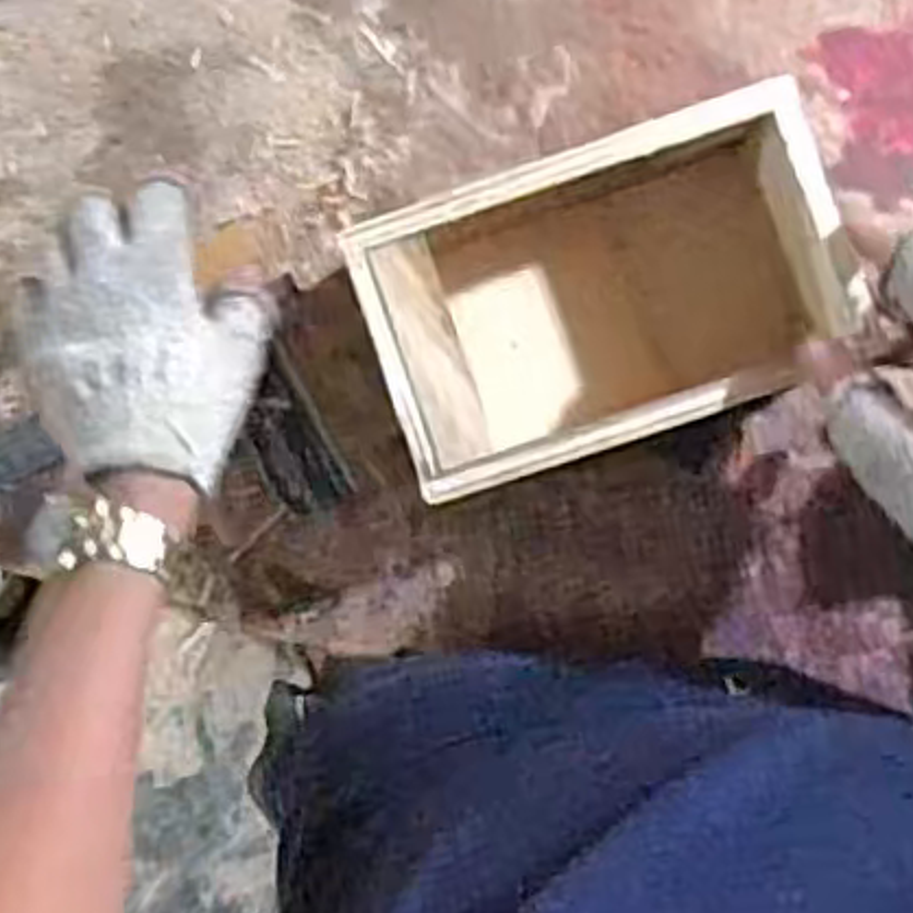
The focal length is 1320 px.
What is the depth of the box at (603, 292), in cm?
57.0
